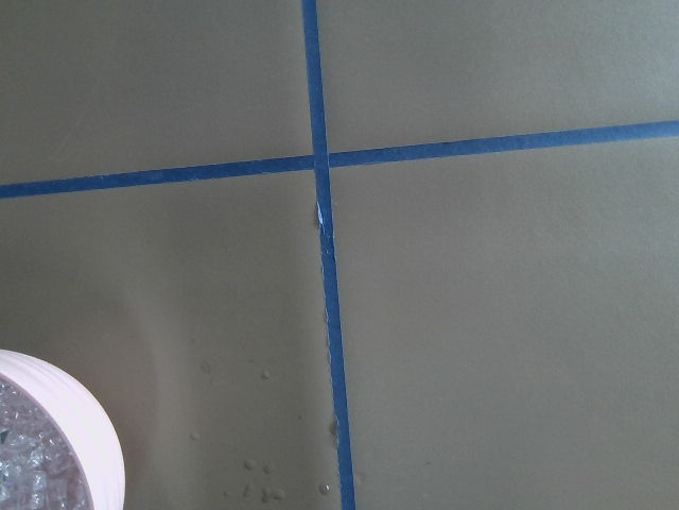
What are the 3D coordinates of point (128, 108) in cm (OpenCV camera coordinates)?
(-15.4, -10.5, 35.7)

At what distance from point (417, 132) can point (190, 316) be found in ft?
0.690

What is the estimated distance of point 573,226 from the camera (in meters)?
0.339

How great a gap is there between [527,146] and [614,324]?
138mm

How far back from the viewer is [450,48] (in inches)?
13.35

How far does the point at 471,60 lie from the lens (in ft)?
1.111

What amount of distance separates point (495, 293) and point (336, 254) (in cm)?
11.5

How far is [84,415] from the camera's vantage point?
290mm

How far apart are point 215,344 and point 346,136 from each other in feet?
0.583

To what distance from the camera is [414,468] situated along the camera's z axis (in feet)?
1.159

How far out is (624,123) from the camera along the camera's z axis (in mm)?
334

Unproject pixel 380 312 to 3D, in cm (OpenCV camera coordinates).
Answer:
(2.8, 4.2, 35.0)

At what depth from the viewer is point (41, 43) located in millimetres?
359

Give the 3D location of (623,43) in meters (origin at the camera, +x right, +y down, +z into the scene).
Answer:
(0.192, -0.143, 0.332)

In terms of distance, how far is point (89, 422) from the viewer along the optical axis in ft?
0.953

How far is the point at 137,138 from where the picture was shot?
0.357m

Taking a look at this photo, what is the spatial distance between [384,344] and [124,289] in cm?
19.5

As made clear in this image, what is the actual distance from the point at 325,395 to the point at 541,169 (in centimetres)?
22.1
